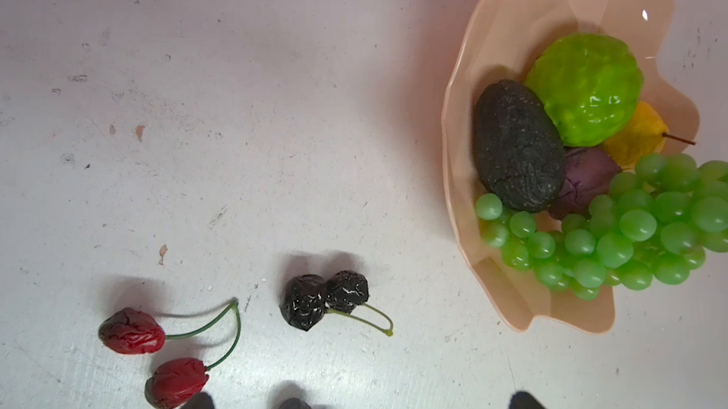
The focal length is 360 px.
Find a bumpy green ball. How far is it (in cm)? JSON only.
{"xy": [586, 79], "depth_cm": 23.8}
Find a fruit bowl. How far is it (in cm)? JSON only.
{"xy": [557, 0], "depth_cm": 25.8}
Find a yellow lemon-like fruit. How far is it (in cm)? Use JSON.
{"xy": [636, 142], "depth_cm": 26.8}
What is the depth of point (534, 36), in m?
0.271
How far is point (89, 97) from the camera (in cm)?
18.5
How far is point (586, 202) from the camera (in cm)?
26.3
